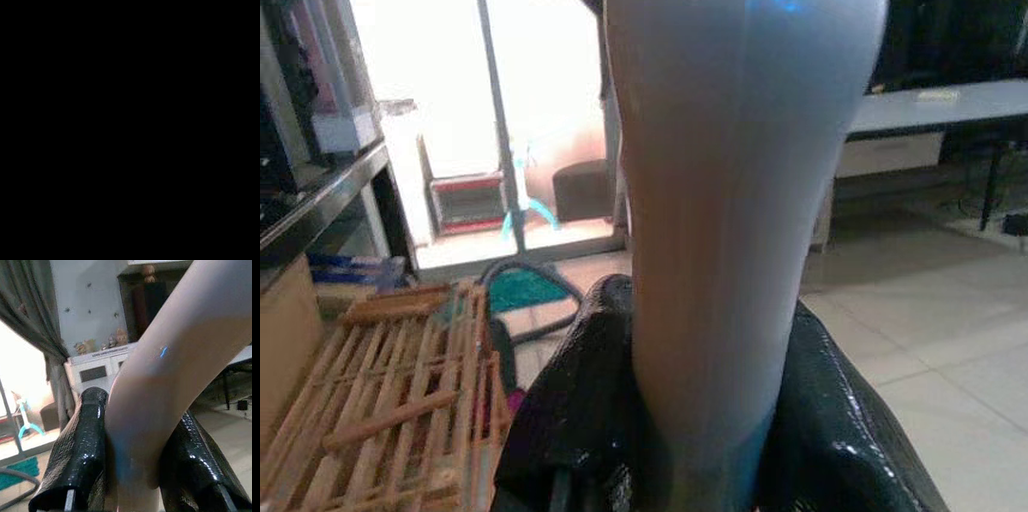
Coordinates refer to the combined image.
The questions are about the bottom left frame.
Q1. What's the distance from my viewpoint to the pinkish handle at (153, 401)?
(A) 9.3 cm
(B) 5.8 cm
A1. B

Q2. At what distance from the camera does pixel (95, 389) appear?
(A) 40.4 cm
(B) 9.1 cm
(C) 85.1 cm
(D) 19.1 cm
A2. B

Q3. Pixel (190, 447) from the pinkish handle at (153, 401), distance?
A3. 1.6 cm

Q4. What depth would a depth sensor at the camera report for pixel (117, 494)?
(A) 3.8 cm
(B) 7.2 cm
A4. B

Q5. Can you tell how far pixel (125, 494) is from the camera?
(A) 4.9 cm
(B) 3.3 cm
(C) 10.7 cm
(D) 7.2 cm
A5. D

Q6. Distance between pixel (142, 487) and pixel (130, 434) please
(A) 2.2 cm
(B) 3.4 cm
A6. A

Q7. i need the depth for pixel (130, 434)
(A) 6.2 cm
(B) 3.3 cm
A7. A

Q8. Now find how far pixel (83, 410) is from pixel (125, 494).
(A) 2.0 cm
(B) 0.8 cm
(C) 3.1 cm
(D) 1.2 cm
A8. C

